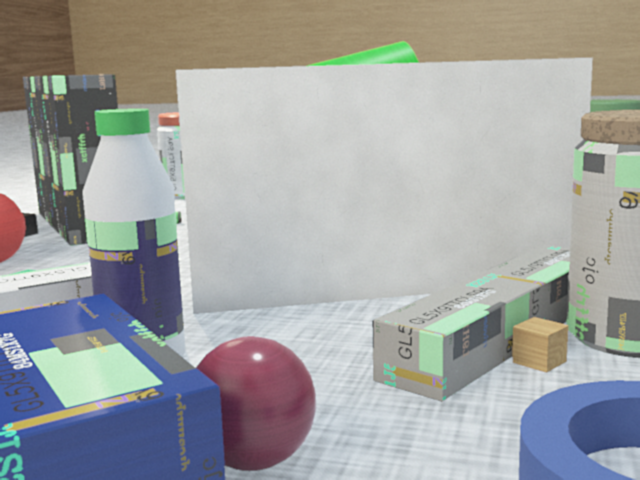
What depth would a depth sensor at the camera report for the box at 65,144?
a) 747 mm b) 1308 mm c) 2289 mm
a) 747 mm

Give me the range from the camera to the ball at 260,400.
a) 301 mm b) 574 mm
a) 301 mm

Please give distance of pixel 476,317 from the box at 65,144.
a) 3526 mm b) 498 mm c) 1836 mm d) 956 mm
b) 498 mm

